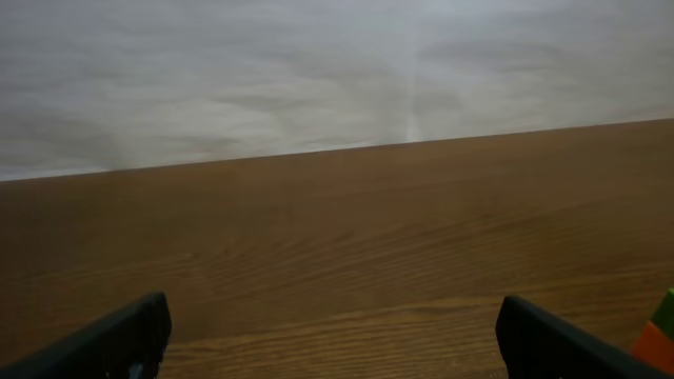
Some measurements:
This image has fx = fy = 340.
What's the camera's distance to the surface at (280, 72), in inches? about 22.6 in
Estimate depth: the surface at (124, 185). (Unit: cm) about 55.3 cm
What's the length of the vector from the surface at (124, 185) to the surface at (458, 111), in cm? about 61.1 cm
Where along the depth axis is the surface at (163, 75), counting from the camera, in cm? about 54.2 cm
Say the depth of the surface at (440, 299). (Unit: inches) about 12.8 in
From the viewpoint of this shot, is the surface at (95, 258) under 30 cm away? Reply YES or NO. NO
